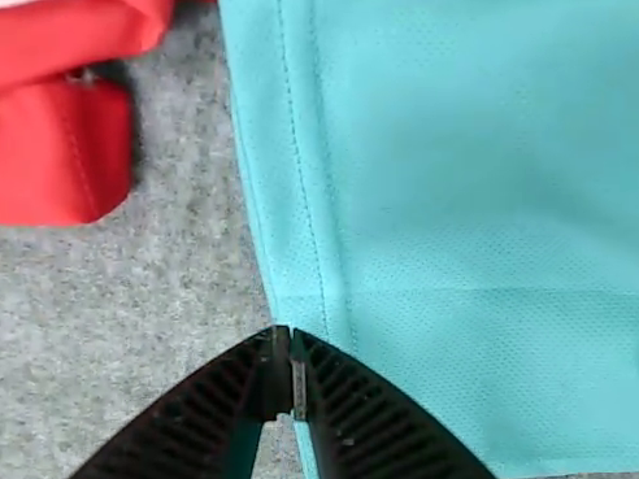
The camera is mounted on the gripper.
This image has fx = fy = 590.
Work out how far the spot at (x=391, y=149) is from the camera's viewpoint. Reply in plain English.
14.2 cm, roughly.
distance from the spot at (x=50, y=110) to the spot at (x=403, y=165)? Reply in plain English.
Roughly 8.0 cm.
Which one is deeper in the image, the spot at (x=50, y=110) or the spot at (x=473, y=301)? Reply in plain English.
The spot at (x=473, y=301) is the more distant one.
